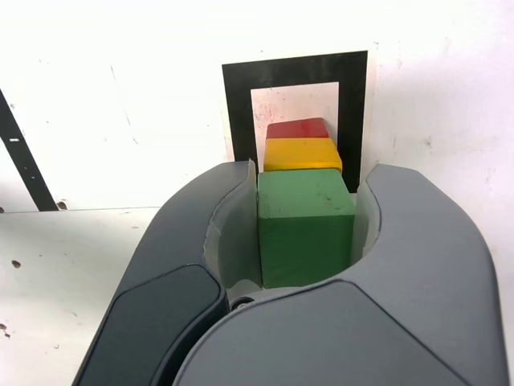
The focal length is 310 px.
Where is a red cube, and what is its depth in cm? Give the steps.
Location: (298, 129)
Edge pixels: (266, 128), (326, 127)
Span in pixels = sqrt((326 - 266)^2 + (128 - 127)^2) = 60 px
Physical span ≈ 4.2 cm
Depth = focal length * physical span / span in pixels = 310 * 4.2 / 60 = 21.7 cm
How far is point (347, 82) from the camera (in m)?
0.21
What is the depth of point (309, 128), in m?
0.21
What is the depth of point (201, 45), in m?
0.21
